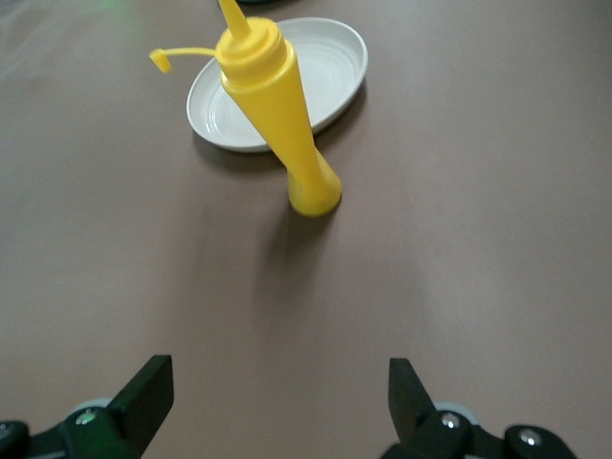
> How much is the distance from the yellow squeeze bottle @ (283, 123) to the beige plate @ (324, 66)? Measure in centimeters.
21.7cm
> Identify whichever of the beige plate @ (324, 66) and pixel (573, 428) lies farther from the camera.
the beige plate @ (324, 66)
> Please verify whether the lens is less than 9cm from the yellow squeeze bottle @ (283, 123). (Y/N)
N
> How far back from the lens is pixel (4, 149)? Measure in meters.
0.503m
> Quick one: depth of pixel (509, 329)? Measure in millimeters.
225mm
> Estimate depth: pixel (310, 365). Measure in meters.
0.243m
